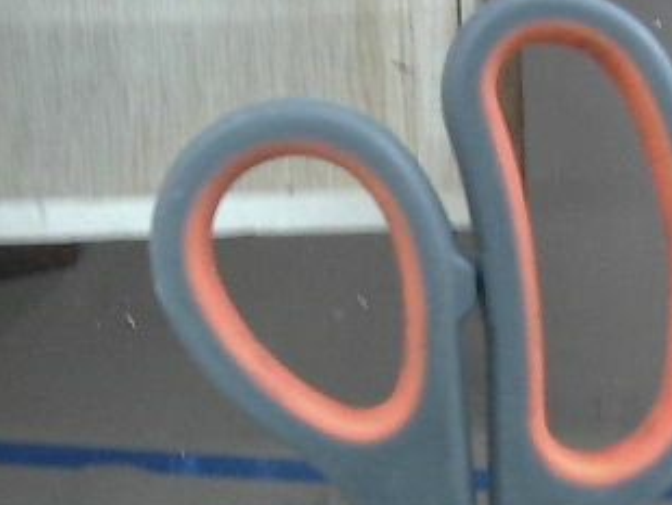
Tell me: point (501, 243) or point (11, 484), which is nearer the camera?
Point (501, 243)
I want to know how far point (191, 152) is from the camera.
14.8 centimetres
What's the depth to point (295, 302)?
41.9 centimetres
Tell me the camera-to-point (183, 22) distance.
29.8 centimetres
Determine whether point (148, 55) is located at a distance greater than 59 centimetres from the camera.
Nope
